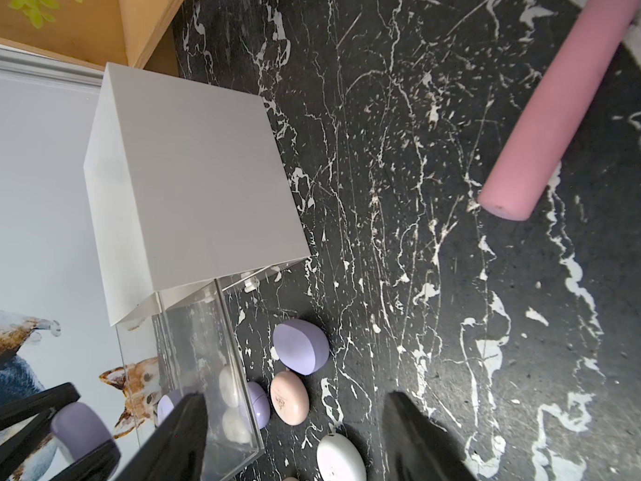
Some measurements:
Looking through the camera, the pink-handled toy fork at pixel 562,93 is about 0.151 metres away.
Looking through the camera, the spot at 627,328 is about 0.161 metres away.
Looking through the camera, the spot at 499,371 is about 0.201 metres away.
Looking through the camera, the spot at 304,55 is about 0.275 metres away.
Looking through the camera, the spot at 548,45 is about 0.165 metres away.
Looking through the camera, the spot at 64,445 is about 0.179 metres away.
